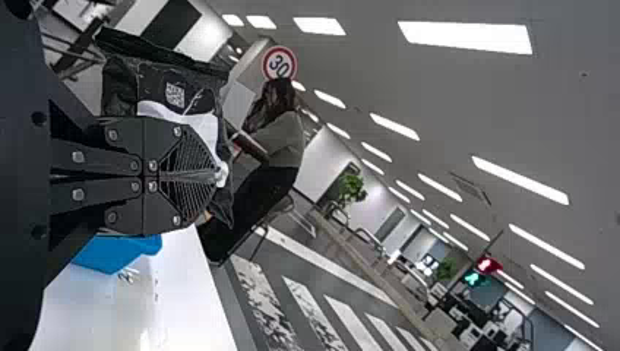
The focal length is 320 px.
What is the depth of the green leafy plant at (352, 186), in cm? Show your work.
Real size ~ 61.6 cm
Edges: (352, 174), (352, 202)
Size in pixels = 202 - 174 = 28 px
Depth = focal length * real size / size in pixels = 320 * 61.6 / 28 = 704.0 cm
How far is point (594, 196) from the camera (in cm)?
316.9
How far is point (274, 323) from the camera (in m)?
2.352
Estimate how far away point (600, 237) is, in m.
3.679
